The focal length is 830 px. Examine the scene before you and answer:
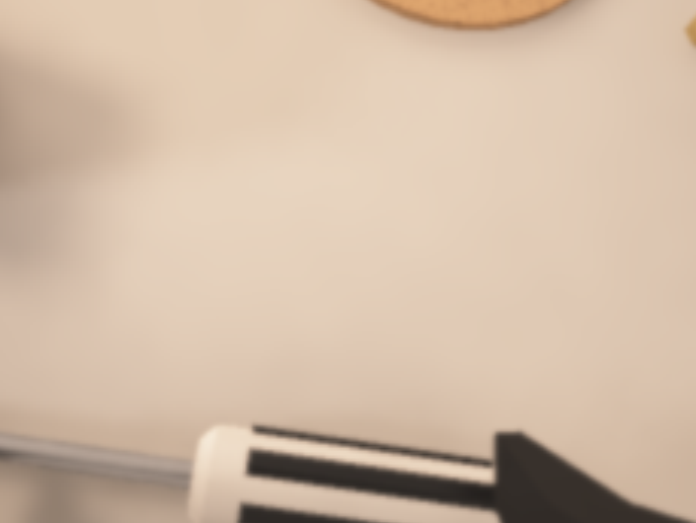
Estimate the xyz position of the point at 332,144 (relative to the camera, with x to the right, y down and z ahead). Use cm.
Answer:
(-0.4, -3.0, 20.6)

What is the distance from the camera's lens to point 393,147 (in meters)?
0.21

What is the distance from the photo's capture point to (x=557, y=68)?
8.63 inches

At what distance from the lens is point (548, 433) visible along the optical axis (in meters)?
0.19

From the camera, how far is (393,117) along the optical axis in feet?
0.69

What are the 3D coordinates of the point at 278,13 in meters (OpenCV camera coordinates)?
(-0.019, -0.066, 0.214)

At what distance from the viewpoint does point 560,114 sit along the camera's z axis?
216mm

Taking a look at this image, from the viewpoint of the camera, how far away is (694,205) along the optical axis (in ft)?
0.70

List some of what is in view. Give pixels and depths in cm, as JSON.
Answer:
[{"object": "screwdriver", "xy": [265, 488], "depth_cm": 16.2}]

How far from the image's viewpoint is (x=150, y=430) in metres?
0.18

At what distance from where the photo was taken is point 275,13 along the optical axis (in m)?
0.21
